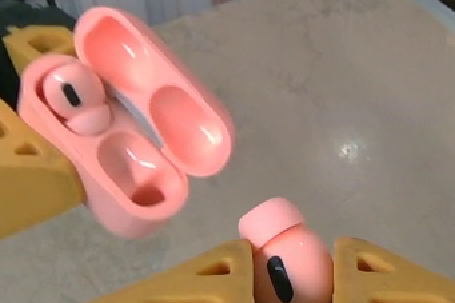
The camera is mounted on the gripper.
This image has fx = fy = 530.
(1) Estimate the pink charging case located at (134, 179)'s real width, not how big it looks in the image. Use centimeters. Round it. Answer in JSON.
Solution: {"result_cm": 5}
(2) I'm trying to tell which is farther from the camera, the small glossy earbud located at (291, 256) or the pink charging case located at (134, 179). Answer in JSON.
Solution: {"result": "pink charging case"}
(3) Give an estimate of the distance between the pink charging case located at (134, 179) and the small glossy earbud located at (291, 256). Use centimeters. Round it. Answer in JSON.
Solution: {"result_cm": 8}
